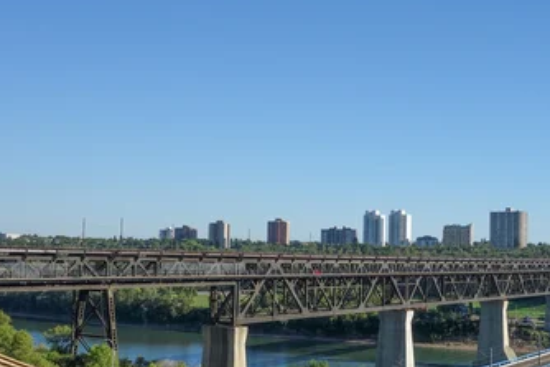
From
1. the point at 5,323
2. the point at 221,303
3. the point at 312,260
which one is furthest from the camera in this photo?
the point at 312,260

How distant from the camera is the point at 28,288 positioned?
37.0 metres

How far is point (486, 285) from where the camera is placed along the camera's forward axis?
73642 mm

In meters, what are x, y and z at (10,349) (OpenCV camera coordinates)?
(-12.58, 8.01, 36.24)

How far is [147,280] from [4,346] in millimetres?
8503

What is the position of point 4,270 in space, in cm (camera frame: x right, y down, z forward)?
(-1335, 438, 3774)

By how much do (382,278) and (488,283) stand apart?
805 inches

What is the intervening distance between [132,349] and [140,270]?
127ft

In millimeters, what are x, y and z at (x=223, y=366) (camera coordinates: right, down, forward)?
(-3234, 11548, 46257)

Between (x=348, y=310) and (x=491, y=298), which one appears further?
(x=491, y=298)

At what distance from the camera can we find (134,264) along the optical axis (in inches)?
1727

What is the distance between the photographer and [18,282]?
37.1m

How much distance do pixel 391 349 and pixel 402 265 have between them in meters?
11.0

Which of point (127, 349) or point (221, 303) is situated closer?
point (221, 303)

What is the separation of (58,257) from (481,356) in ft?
154

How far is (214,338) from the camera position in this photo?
154 feet

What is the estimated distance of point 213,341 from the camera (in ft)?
154

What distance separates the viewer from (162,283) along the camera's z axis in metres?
43.5

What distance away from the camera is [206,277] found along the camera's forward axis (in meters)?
45.0

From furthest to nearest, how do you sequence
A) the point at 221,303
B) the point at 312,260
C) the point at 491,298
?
the point at 491,298 → the point at 312,260 → the point at 221,303

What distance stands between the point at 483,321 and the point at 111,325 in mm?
45773

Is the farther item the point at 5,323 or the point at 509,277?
the point at 509,277

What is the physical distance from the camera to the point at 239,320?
4590 centimetres
